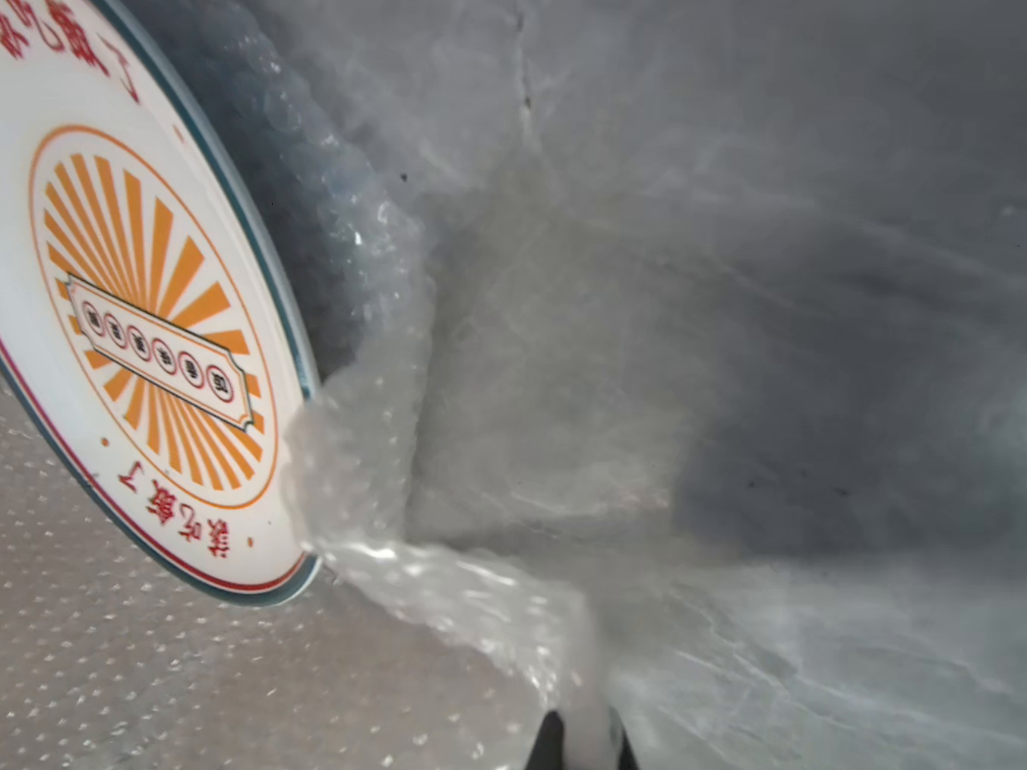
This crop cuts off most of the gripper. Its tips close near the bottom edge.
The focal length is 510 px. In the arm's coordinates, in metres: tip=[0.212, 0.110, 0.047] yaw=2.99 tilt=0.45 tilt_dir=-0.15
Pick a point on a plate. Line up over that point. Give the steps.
Plate: pixel (106, 251)
Spot straight below the gripper: (655, 595)
Gap right in the image ≈ -0.186 m
Gap up in the image ≈ 0.067 m
Image right, in the arm's axes = (cos(yaw), sin(yaw)) = (cos(2.99), sin(2.99)) = (-0.989, 0.151)
Image up, in the arm's axes = (-sin(yaw), cos(yaw)) = (-0.151, -0.989)
Move = gap right · image right + gap up · image up = -0.186 · (-0.989, 0.151) + 0.067 · (-0.151, -0.989) = (0.174, -0.094) m
Target = tip + move = (0.212, 0.110) + (0.174, -0.094) = (0.386, 0.016) m
Length of the move = √(0.174² + (-0.094)²) = 0.198 m
Lined up before moving (within 0.02 m)? 0.198 ≥ 0.02, so no
